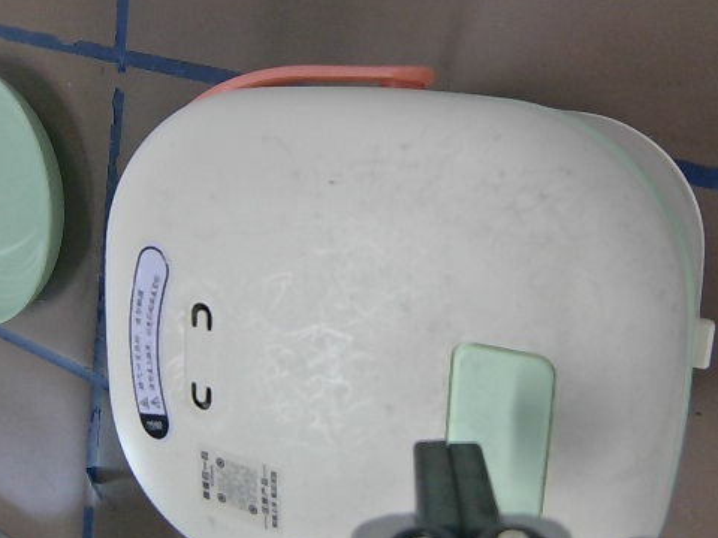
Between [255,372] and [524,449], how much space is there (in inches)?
3.13

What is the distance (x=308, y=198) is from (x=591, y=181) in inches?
2.89

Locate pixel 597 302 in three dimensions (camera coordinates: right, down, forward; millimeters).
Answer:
(55, 8, 160)

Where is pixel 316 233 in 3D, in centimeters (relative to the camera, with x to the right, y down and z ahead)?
(-1.1, -0.9, 18.8)

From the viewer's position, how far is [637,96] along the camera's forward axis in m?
0.31

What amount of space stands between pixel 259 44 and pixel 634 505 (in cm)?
33.4

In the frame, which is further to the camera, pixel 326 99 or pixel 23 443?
pixel 23 443

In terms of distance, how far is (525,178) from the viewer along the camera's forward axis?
163mm

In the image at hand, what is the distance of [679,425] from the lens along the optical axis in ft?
0.56

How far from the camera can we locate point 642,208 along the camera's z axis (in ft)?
0.53

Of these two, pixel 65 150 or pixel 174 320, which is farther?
pixel 65 150

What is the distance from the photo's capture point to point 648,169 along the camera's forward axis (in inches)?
6.77

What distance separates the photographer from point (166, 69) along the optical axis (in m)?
0.45

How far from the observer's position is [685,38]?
0.977ft

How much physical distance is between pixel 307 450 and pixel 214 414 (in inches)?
1.32

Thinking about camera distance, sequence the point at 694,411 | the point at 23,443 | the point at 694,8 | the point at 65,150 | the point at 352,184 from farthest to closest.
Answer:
the point at 23,443 → the point at 65,150 → the point at 694,411 → the point at 694,8 → the point at 352,184

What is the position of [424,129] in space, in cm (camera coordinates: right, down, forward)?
(1.7, -3.6, 17.6)

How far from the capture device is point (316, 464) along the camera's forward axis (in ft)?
0.66

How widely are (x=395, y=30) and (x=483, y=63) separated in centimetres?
5.4

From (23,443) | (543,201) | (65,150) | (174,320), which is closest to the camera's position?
(543,201)

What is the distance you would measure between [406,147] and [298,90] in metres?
0.05

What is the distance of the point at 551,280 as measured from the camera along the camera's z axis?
162mm
